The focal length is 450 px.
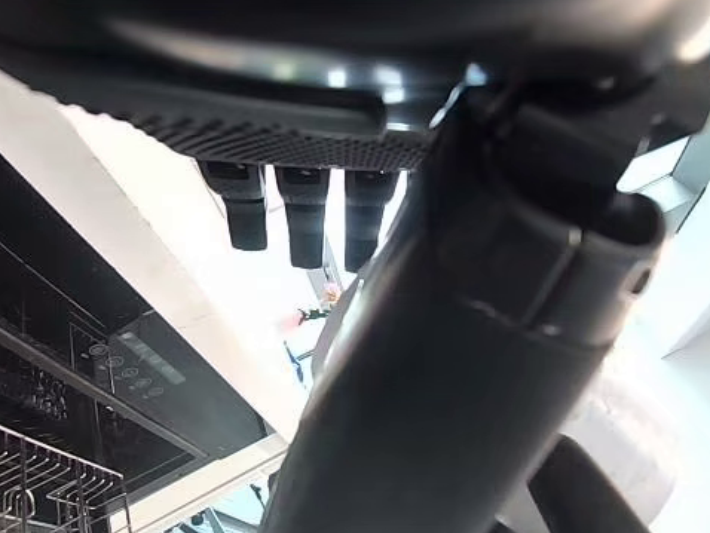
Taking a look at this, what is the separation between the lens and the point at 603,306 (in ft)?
0.172

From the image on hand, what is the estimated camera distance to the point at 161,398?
1.887 feet

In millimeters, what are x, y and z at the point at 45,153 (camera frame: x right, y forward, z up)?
(-174, 263, 63)

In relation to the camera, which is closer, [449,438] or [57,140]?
[449,438]

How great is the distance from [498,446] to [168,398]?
0.599 m

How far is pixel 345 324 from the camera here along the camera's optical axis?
0.226 ft

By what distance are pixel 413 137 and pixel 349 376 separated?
0.117ft

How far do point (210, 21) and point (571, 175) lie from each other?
1.69 inches

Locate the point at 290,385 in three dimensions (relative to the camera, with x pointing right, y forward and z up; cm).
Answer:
(-8.4, 59.5, -15.6)

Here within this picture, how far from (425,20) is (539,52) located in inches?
0.50

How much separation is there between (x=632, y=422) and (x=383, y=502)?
128 mm

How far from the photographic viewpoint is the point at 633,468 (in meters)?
0.149

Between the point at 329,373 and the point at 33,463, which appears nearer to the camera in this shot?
the point at 329,373

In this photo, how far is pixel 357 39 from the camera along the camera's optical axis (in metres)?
0.048

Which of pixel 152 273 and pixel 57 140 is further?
pixel 152 273

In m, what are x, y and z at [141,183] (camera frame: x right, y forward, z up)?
(-0.153, 0.334, 0.060)

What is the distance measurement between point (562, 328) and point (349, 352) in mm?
28

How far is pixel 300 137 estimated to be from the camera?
0.082m

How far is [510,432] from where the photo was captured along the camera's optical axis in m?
0.059

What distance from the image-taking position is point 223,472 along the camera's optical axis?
2.502ft

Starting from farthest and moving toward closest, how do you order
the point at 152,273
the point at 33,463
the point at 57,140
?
1. the point at 33,463
2. the point at 152,273
3. the point at 57,140

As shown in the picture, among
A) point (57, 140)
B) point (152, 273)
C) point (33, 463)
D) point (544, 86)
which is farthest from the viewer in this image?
point (33, 463)

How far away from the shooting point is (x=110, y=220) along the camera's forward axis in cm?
30.8
